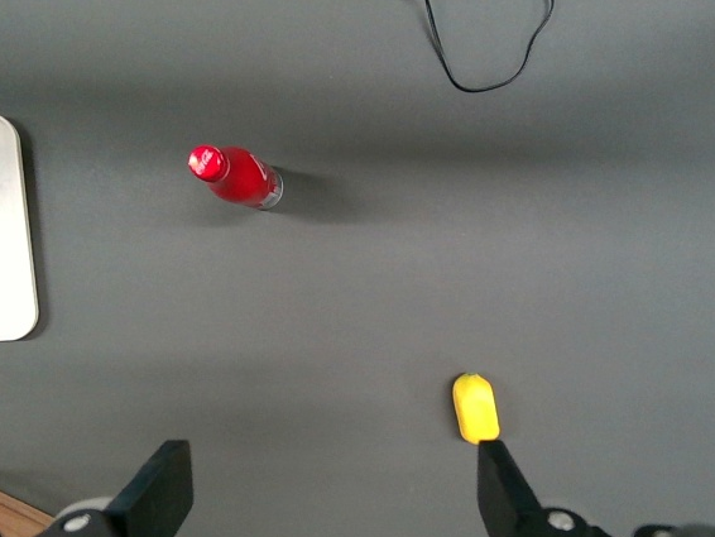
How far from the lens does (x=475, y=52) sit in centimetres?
58.3

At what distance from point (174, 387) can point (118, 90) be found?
14.14 inches

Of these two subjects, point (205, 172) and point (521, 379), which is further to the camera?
point (521, 379)

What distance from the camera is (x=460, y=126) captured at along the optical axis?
1.938 feet

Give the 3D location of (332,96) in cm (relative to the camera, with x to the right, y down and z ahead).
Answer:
(-2.9, -20.1, 58.9)

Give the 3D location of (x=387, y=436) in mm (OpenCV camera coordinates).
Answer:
(37, 209, 620)

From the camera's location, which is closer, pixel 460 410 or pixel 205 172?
pixel 205 172

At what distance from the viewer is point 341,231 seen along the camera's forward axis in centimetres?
60.1

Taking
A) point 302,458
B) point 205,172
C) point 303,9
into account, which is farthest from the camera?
point 302,458

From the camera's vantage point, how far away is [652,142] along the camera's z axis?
0.589 m

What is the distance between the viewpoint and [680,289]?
604 millimetres

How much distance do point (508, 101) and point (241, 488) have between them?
1.881 feet

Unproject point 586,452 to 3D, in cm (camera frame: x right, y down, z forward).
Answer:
(28.5, 23.0, 62.0)

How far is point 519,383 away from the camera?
613 millimetres

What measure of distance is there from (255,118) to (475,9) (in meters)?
0.282

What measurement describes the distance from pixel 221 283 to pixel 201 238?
5.9 cm

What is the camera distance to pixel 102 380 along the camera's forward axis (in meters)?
0.621

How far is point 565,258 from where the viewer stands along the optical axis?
601mm

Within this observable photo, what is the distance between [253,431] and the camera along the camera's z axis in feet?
2.048

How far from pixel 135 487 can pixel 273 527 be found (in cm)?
59.3

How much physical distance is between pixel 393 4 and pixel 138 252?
416 mm

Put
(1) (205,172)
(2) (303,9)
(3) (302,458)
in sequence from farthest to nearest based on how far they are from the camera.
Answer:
(3) (302,458) → (2) (303,9) → (1) (205,172)

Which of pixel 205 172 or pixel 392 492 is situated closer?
pixel 205 172
